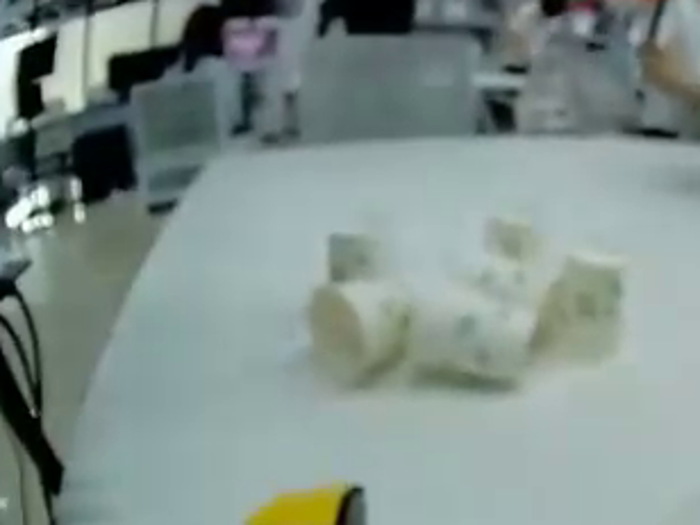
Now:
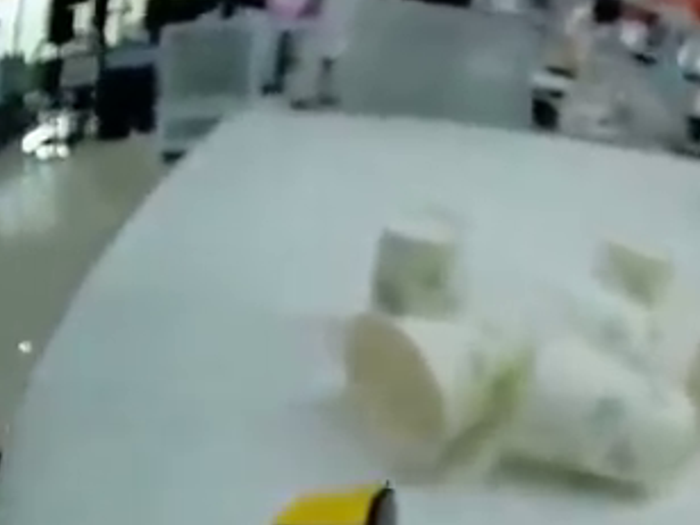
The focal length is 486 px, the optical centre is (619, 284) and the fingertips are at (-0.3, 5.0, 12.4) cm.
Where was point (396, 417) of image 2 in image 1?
[339, 349]
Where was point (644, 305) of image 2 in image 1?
[515, 259]
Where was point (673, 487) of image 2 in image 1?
[536, 382]
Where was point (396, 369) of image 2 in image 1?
[338, 316]
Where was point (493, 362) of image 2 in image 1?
[399, 305]
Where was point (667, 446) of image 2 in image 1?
[512, 348]
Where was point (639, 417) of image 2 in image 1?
[490, 328]
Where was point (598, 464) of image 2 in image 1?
[472, 365]
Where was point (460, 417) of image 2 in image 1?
[377, 344]
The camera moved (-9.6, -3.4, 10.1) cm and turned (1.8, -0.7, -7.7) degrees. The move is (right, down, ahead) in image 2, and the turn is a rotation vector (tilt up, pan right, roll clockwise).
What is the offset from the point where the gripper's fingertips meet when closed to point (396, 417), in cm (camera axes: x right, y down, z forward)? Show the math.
Match in image 1: (339, 349)
Lens distortion: too large to triangulate
Estimated depth ≈ 20.5 cm
Right of the camera ≈ -10.5 cm
Down from the camera ≈ 6.2 cm
From the fingertips = (right, down, depth) - fingertips = (-10.5, 6.2, 20.5) - (-0.3, 5.0, 12.4) = (-10.2, 1.2, 8.1) cm
Between the fingers? no
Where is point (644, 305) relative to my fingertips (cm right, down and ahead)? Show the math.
Match in image 1: (515, 259)
Lens distortion: small
Without the rotation = (515, 259) rotated by (-1.8, 0.7, 7.7) degrees = (525, 261)
Disparity in x = 525 - 644 = -119 px
Pixels from centre = 525 - 619 = -94 px
Depth = (focal length × move right - pixels from centre × move ahead) / disparity = (486 × (-9.6) - (-94) × 10.1) / (-119) = (-4665.6 - (-949.4)) / (-119) = -3716.2 / (-119) = 31.2 cm
Right of the camera = (x - centre x) × depth / focal length = (644 - 619) × 31.2 / 486 = 1.6 cm
Down from the camera = (y - centre y) × depth / focal length = (305 - 284) × 31.2 / 486 = 1.3 cm
From the fingertips = (right, down, depth) - fingertips = (1.6, 1.3, 31.2) - (-0.3, 5.0, 12.4) = (1.9, -3.7, 18.8) cm
Between the fingers? no
